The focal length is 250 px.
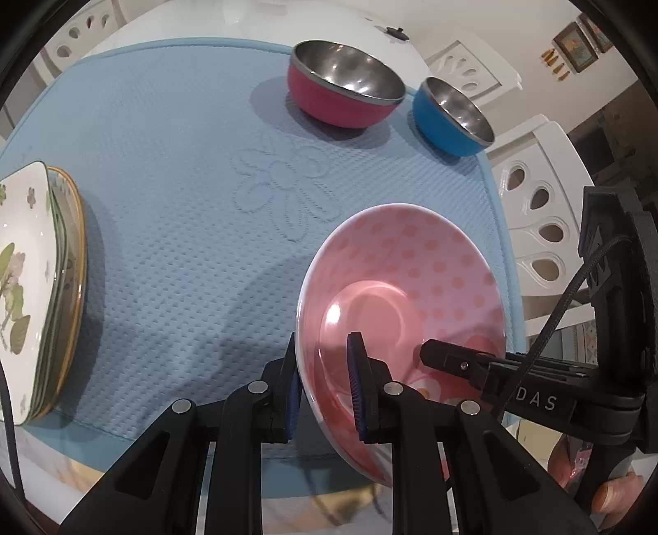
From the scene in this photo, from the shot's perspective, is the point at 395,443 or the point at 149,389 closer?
the point at 395,443

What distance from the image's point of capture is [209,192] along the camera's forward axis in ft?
0.525

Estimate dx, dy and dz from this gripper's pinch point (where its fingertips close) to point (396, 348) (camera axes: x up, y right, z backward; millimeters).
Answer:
(-19, 49, -39)

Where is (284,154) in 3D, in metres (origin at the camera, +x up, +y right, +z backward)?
(0.099, -0.036, -0.190)

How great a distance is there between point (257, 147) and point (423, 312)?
0.610 feet

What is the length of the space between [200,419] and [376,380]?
0.063m

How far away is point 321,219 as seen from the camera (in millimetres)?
184

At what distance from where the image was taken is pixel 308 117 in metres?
0.213

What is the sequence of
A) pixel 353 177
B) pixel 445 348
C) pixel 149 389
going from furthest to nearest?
pixel 353 177, pixel 445 348, pixel 149 389

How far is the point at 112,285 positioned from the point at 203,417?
0.120 metres

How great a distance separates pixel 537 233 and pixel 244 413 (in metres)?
0.464

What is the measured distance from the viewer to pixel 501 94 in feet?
1.170

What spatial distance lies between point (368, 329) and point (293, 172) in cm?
13.2

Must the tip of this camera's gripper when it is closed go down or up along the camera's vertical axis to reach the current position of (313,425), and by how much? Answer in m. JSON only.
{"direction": "down", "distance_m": 0.062}

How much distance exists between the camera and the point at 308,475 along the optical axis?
0.417 ft

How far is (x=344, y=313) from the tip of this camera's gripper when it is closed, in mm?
35

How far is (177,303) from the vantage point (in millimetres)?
134

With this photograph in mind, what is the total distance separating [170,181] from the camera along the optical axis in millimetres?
151

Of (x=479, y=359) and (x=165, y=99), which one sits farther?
(x=165, y=99)

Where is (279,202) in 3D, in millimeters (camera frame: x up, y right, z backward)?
(52, -35, -177)

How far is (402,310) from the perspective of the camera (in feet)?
0.578

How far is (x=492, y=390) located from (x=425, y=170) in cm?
22.9

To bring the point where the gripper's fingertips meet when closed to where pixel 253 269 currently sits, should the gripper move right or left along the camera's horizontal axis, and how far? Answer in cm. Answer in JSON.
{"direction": "left", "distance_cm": 4.7}

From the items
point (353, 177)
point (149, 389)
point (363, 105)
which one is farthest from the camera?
point (353, 177)

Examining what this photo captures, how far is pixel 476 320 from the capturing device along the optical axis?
148mm

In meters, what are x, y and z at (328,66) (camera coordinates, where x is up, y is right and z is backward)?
(0.217, 0.002, -0.198)
